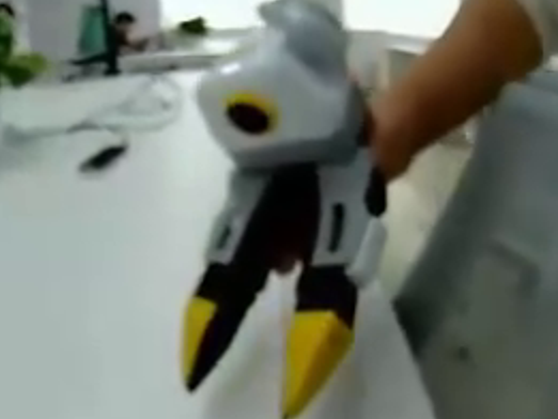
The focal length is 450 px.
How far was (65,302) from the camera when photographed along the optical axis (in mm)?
320

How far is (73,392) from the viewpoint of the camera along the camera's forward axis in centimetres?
23.6

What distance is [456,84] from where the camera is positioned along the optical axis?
307 millimetres

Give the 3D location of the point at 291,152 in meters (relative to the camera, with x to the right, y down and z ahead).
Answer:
(0.007, -0.029, 0.237)

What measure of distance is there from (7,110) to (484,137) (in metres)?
1.301

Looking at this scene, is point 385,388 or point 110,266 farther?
point 110,266

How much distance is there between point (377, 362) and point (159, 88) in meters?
1.267

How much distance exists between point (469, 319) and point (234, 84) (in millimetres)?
228

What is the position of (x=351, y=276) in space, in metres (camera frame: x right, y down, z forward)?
(0.034, 0.030, 0.206)

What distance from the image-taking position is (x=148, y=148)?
731mm

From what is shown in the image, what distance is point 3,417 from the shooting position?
0.206m

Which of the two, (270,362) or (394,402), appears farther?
(270,362)

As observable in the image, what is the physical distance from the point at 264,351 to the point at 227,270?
81 mm

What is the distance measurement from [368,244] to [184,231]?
10.66 inches

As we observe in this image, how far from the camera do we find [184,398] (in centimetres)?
24.4

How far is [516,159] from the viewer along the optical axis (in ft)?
0.957

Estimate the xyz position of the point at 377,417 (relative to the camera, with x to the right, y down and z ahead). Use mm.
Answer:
(63, 116, 240)

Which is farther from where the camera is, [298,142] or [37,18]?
[37,18]

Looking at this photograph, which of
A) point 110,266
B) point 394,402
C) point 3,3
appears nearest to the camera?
point 394,402

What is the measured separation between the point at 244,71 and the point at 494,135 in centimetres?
20.5

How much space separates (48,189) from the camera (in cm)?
55.3

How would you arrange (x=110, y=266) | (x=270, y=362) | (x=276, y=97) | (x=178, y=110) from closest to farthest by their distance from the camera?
(x=276, y=97) < (x=270, y=362) < (x=110, y=266) < (x=178, y=110)

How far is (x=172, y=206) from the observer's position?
0.502m
